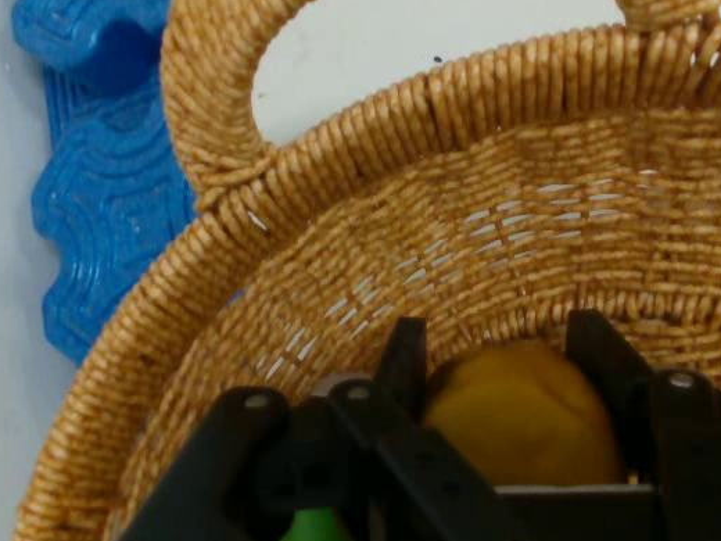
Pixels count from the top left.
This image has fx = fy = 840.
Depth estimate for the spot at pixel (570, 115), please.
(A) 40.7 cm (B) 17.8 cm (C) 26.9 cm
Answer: B
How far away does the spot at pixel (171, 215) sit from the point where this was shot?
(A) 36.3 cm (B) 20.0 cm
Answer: A
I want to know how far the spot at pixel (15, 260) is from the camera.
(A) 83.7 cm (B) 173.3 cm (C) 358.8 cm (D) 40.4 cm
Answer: D
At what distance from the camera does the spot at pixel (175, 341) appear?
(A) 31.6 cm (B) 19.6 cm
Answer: B
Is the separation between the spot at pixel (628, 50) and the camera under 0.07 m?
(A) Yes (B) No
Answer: B
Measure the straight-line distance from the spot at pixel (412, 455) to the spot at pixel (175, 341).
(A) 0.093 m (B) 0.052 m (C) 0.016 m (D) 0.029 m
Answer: A
